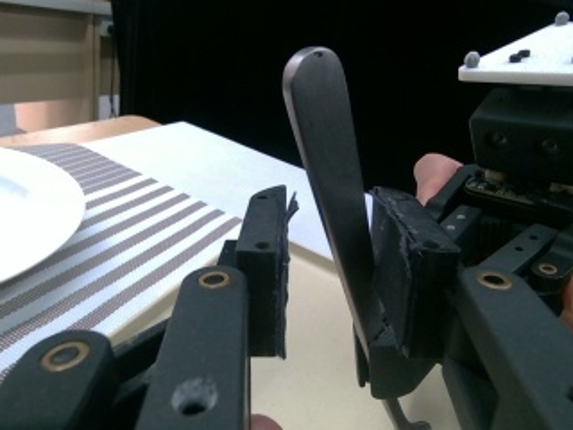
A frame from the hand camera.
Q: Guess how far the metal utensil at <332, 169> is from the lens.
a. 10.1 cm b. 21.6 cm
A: a
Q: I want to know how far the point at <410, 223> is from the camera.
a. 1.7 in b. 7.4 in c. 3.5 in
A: c
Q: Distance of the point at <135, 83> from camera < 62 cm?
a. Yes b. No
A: b
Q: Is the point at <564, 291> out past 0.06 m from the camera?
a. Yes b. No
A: a
